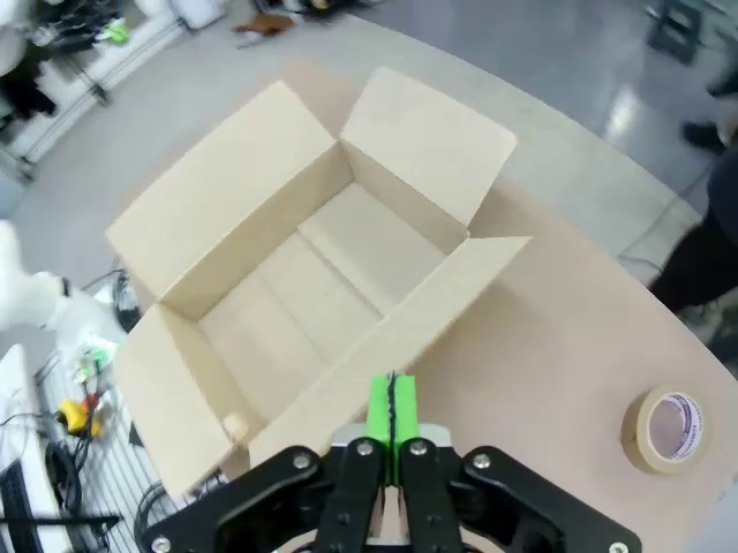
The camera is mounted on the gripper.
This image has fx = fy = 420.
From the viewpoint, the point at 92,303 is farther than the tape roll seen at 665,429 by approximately 0.37 m.
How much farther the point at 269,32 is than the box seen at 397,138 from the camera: 2.07 m.
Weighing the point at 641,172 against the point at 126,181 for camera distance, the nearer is the point at 641,172.
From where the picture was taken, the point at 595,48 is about 1.86 m away.
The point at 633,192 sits 1.46 m from the camera.
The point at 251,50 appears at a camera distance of 2.59 m.
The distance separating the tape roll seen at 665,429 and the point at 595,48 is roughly 2.34 m.
